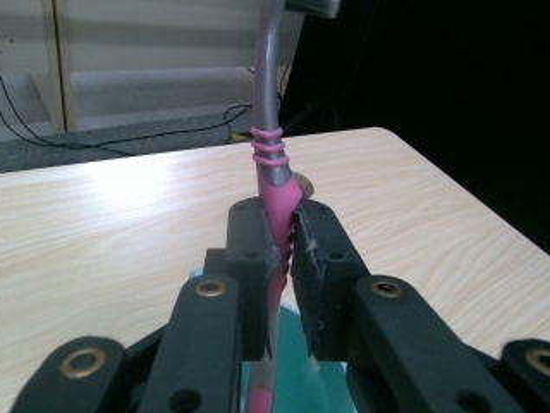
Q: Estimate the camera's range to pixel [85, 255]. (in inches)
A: 11.0 in
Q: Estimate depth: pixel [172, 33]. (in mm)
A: 1395 mm
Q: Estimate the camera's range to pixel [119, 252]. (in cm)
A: 29.2 cm
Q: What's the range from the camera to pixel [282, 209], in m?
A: 0.101 m
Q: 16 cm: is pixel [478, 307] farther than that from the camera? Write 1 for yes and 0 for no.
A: 1
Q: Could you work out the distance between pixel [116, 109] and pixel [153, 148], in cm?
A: 29.6 cm
